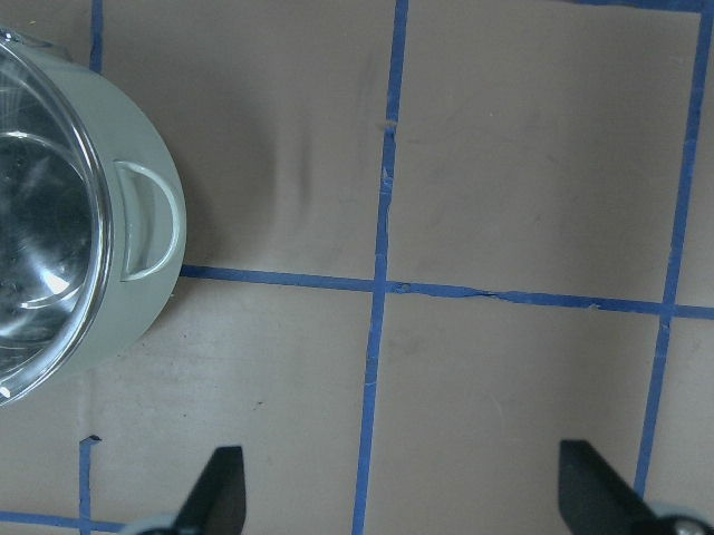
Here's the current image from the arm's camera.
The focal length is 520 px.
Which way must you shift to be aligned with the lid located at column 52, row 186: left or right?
Left
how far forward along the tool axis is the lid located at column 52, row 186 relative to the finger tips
0.23 m
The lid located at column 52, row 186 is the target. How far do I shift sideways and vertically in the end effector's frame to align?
Left 0.24 m and up 0.10 m
